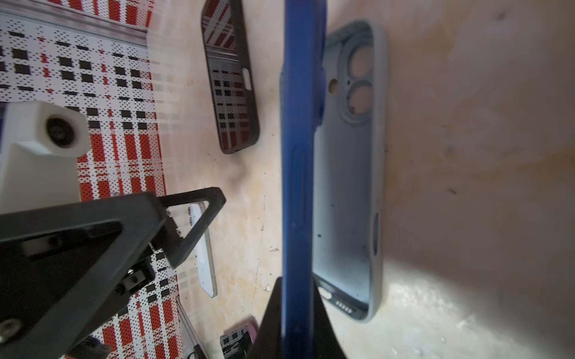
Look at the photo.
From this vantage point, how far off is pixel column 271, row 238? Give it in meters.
0.19

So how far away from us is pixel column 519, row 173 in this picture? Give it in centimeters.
7

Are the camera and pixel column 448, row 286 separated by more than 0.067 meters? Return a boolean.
True

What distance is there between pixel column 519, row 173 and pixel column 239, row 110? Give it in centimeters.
18

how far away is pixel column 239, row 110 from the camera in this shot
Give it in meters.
0.19

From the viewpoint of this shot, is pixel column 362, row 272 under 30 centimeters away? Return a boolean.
True

